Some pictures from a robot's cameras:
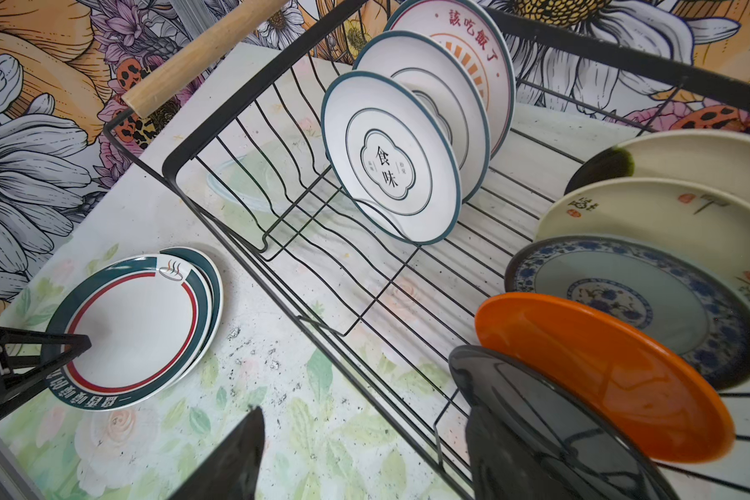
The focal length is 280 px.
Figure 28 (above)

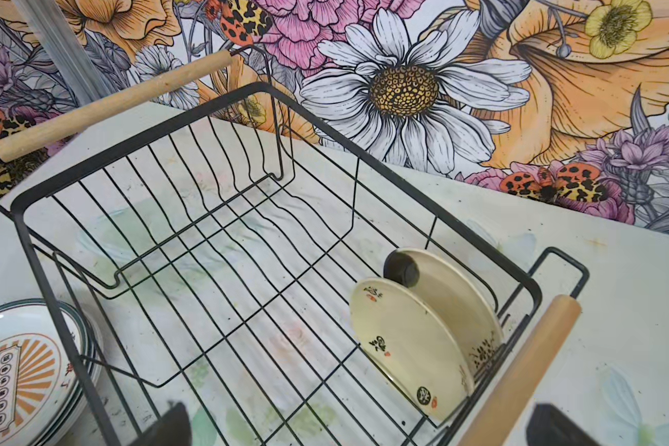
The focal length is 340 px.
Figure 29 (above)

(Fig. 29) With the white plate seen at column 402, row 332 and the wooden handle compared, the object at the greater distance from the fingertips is the wooden handle.
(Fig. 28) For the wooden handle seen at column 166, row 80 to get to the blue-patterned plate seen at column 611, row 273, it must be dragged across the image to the right.
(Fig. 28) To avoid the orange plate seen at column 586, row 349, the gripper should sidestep left.
